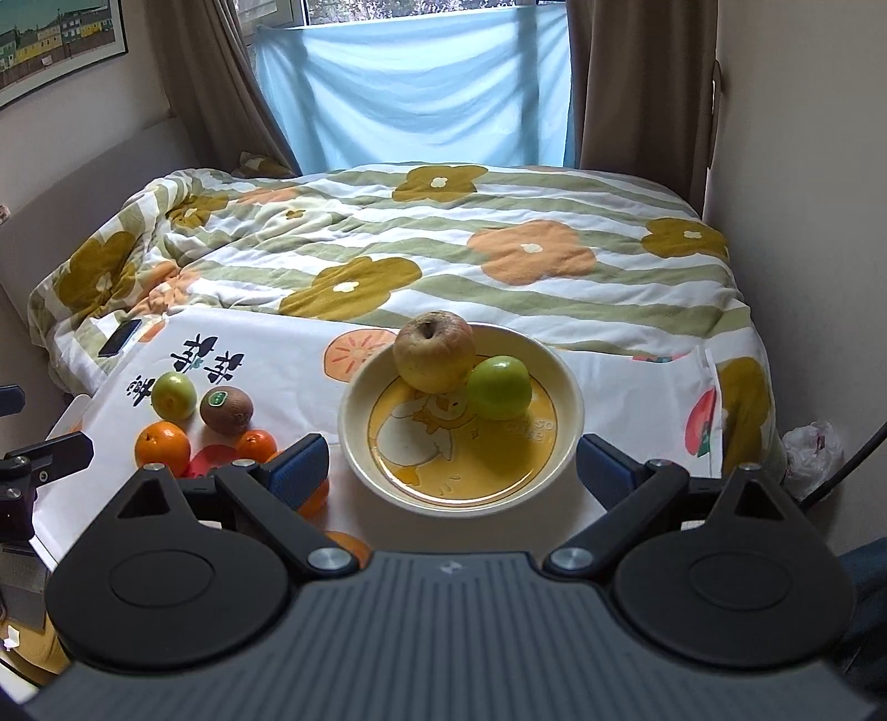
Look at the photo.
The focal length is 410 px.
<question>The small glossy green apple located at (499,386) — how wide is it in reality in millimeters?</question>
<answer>54 mm</answer>
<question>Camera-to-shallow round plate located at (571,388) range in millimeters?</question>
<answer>331 mm</answer>
